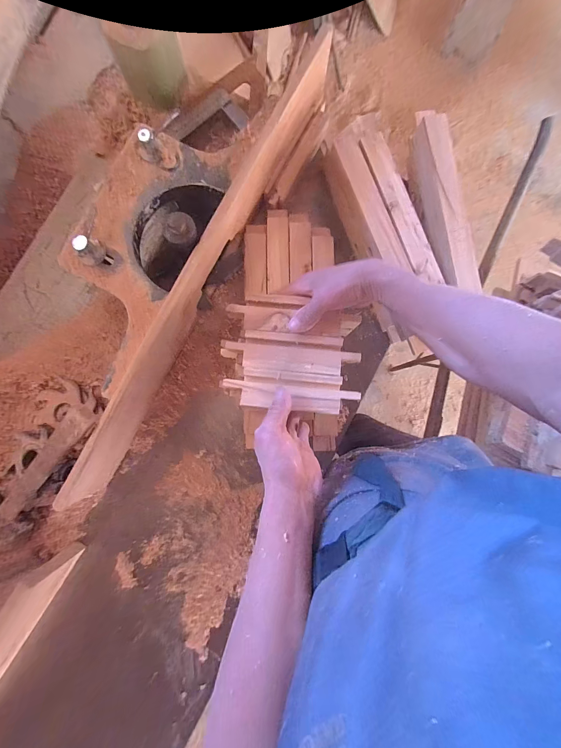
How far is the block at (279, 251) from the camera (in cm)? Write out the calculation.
Edges: (276, 209), (278, 291)
Real size ≈ 14.4 cm
Size in pixels = √((278 − 276)² + (291 − 209)²) = 82 px
Focal length ≈ 310 px
Depth = focal length × real size / size in pixels = 310 × 14.4 / 82 = 54.4 cm
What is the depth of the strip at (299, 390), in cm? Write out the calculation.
Edges: (221, 383), (361, 397)
Real size ≈ 18.4 cm
Size in pixels = √((361 − 221)² + (397 − 383)²) = 141 px
Depth = focal length × real size / size in pixels = 310 × 18.4 / 141 = 40.5 cm
